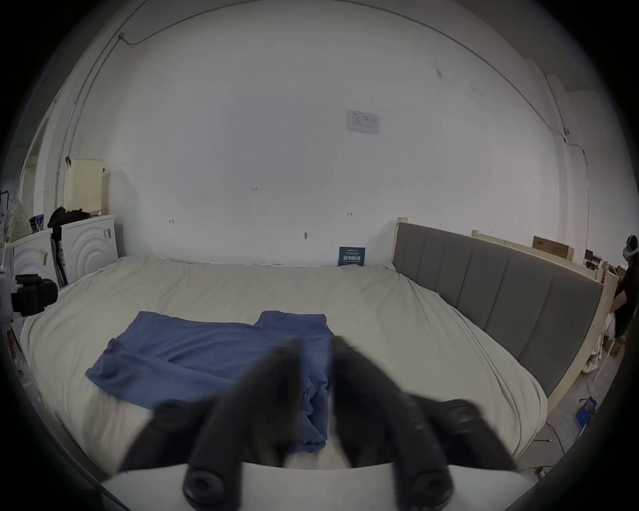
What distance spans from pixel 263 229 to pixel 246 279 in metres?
0.410

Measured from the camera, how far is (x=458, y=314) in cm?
52.6

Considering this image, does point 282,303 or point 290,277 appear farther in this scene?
point 290,277

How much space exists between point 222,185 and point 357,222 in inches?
35.83

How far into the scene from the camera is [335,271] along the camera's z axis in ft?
3.507

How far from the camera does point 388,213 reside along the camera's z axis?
1.204 metres

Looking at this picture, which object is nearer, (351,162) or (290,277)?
(290,277)

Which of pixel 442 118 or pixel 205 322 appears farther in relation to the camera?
pixel 442 118

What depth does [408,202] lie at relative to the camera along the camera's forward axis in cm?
119.6

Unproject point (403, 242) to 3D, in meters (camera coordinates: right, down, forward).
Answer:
(0.499, -0.083, 1.049)

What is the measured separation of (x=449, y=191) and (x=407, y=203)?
1.381 feet

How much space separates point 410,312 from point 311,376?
0.430 m

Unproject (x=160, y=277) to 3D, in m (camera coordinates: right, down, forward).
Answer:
(-0.799, 0.110, 0.728)

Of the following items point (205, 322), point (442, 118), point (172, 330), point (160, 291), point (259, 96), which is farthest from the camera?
point (442, 118)

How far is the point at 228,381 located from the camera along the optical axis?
0.315 m

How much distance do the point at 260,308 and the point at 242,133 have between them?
1.068m

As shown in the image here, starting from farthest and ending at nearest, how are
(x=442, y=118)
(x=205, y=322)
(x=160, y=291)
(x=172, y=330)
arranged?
1. (x=442, y=118)
2. (x=160, y=291)
3. (x=205, y=322)
4. (x=172, y=330)

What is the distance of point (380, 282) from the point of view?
2.952 ft

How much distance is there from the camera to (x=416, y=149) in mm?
1104

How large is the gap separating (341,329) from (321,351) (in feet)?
0.422

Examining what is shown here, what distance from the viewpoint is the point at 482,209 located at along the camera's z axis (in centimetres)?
125.9

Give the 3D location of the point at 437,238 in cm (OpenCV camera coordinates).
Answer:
(52.5, -7.9, 73.7)

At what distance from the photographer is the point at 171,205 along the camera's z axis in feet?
3.396
